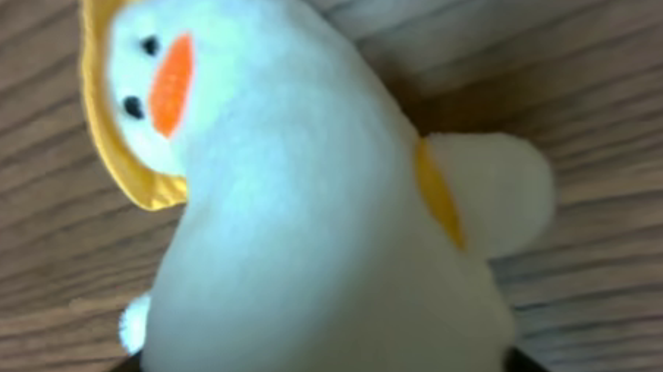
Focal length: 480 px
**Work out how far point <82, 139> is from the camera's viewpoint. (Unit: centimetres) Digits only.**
14.0

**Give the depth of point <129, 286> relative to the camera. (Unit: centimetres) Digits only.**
15.2

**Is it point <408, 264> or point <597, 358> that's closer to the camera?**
point <408, 264>

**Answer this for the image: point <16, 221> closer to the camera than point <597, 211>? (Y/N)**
N

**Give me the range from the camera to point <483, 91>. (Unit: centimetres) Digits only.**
12.0

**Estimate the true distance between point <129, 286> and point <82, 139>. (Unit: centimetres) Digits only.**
4.9

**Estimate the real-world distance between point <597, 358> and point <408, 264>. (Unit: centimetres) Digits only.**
8.9

